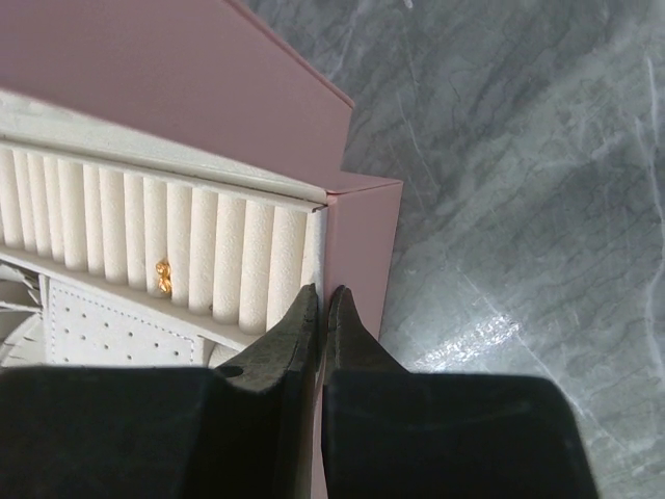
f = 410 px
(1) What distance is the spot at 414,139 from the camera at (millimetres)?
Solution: 193
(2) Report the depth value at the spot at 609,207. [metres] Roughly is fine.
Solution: 0.17
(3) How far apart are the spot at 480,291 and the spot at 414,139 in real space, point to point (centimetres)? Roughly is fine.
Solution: 8
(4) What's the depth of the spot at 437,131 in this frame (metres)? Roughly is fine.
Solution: 0.19
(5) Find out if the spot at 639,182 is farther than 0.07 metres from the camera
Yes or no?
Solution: yes
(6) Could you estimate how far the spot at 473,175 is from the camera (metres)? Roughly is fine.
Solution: 0.18
